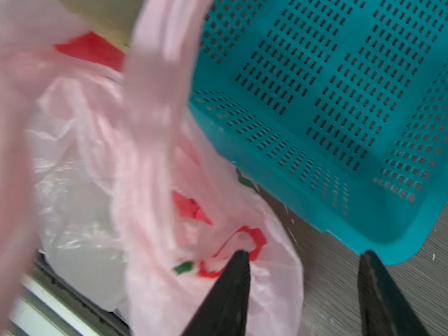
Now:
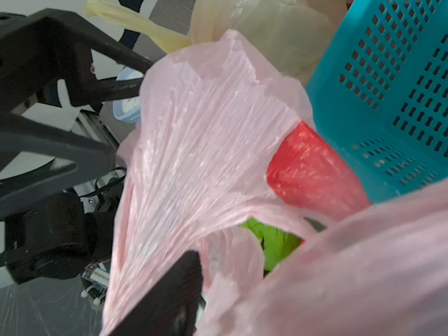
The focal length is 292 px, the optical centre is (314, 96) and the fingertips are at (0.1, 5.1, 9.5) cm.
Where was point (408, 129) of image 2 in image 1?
[247, 86]
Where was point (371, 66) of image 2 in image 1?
[216, 22]
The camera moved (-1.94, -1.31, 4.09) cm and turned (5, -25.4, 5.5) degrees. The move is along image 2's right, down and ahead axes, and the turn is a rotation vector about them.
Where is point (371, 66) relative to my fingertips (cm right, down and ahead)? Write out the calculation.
In image 1: (216, 22)
Lens distortion: small
Corrected for the turn = (216, 22) rotated by (-5, 25.4, -5.5) degrees = (344, 55)
Disparity in x = 344 − 371 = -27 px
Pixels from centre = 344 − 314 = 30 px
Depth = (focal length × move right − pixels from centre × move ahead) / disparity = (292 × (-1.94) − 30 × 4.09) / (-27) = (-566.48 − 122.7) / (-27) = -689.18 / (-27) = 25.5 cm
Right of the camera = (x − centre x) × depth / focal length = (371 − 314) × 25.5 / 292 = 5.0 cm
Down from the camera = (y − centre y) × depth / focal length = (66 − 96) × 25.5 / 292 = -2.6 cm
From the fingertips = (right, down, depth) − fingertips = (5.0, -2.6, 25.5) − (0.1, 5.1, 9.5) = (4.9, -7.7, 16.0) cm
Between the fingers? no
